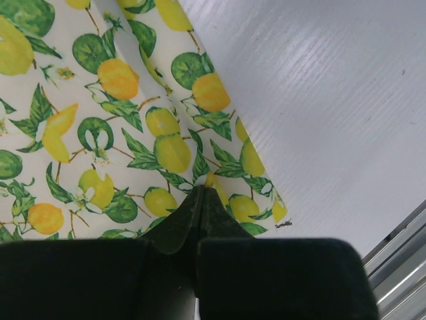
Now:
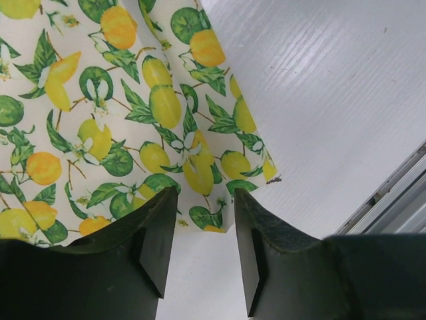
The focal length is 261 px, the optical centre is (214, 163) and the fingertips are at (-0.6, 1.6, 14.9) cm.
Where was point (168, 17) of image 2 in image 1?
[168, 62]
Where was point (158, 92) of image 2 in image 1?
[164, 141]
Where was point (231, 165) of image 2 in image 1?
[238, 208]
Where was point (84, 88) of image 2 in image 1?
[83, 139]
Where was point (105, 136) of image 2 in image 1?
[107, 185]
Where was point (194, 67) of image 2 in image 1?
[197, 112]
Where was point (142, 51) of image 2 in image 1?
[146, 103]
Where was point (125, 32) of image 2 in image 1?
[126, 83]
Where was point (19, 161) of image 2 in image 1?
[21, 212]
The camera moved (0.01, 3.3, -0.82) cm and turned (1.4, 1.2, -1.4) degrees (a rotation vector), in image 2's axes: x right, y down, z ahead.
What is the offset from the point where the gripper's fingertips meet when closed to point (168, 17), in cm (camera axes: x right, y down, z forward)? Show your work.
Same point in image 1: (168, 62)
Lens distortion: small
Without the rotation = (168, 62) rotated by (-1.4, -1.2, 1.4) degrees = (165, 68)
Parallax in y = 68 - 17 = 51 px
Pixels from centre = 68 - 163 = -95 px
Depth = (focal length × move down - pixels from centre × move ahead) / parallax = (261 × 3.3 - (-95) × (-0.82)) / 51 = (861.3 - 77.9) / 51 = 783.4 / 51 = 15.4 cm
Right of the camera = (x - centre x) × depth / focal length = (168 - 214) × 15.4 / 261 = -2.7 cm
Down from the camera = (y - centre y) × depth / focal length = (17 - 163) × 15.4 / 261 = -8.6 cm
From the fingertips = (right, down, depth) - fingertips = (-2.7, -8.6, 15.4) - (-0.6, 1.6, 14.9) = (-2.1, -10.2, 0.5) cm
Is that point where the fingertips would close? no
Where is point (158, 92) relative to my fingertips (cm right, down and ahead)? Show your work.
Same point in image 1: (164, 141)
Lens distortion: small
Without the rotation = (164, 141) rotated by (-1.4, -1.2, 1.4) degrees = (159, 146)
Parallax in y = 146 - 92 = 54 px
Pixels from centre = 146 - 163 = -17 px
Depth = (focal length × move down - pixels from centre × move ahead) / parallax = (261 × 3.3 - (-17) × (-0.82)) / 54 = (861.3 - 13.94) / 54 = 847.36 / 54 = 15.7 cm
Right of the camera = (x - centre x) × depth / focal length = (158 - 214) × 15.7 / 261 = -3.4 cm
Down from the camera = (y - centre y) × depth / focal length = (92 - 163) × 15.7 / 261 = -4.3 cm
From the fingertips = (right, down, depth) - fingertips = (-3.4, -4.3, 15.7) - (-0.6, 1.6, 14.9) = (-2.8, -5.9, 0.8) cm
Is that point where the fingertips would close? no
